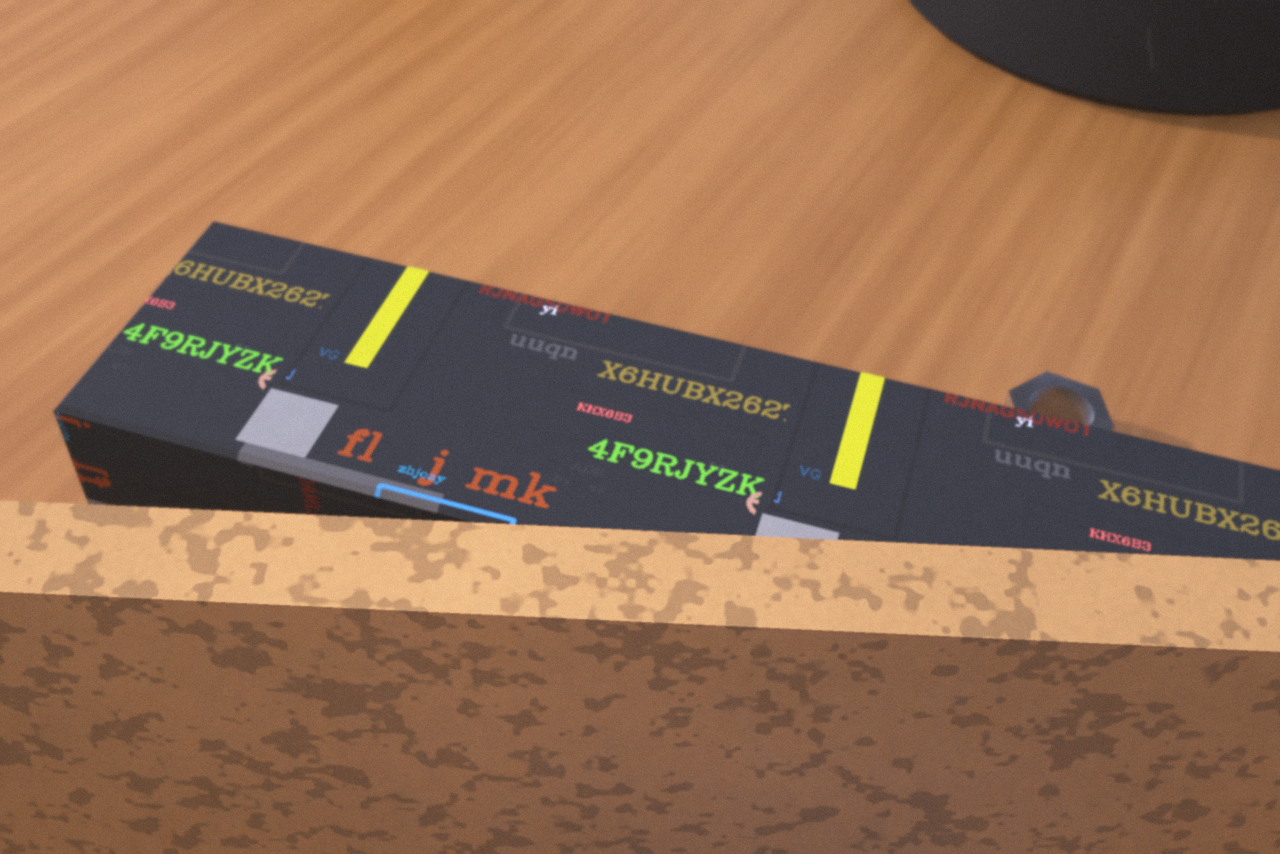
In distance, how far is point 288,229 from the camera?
27.7cm

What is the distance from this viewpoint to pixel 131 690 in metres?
0.13

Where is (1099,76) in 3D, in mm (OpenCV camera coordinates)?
(102, -77, 311)

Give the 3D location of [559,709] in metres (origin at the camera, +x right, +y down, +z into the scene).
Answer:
(-0.008, 0.027, 0.134)

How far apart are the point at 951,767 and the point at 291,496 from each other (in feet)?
0.31

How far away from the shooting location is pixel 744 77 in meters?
0.32

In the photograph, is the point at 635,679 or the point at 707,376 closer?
the point at 635,679

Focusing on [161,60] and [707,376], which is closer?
[707,376]

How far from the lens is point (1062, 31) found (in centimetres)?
30.8

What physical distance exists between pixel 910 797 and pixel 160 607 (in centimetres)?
7.6

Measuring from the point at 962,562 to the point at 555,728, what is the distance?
0.138 feet

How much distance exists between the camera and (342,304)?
207mm

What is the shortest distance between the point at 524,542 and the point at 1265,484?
11.2cm

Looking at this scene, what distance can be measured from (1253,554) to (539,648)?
103 millimetres

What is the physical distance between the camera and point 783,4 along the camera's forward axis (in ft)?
1.13

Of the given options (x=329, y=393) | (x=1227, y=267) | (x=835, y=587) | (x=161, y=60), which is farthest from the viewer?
(x=161, y=60)

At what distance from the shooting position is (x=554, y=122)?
0.31m

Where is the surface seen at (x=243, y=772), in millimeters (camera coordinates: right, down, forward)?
(-41, 35, 144)

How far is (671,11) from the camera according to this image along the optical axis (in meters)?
0.34

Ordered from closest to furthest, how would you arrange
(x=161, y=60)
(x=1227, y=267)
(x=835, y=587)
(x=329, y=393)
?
(x=835, y=587), (x=329, y=393), (x=1227, y=267), (x=161, y=60)

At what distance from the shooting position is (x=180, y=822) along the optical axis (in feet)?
0.50

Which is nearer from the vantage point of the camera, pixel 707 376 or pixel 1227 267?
pixel 707 376

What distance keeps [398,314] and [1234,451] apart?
5.75 inches
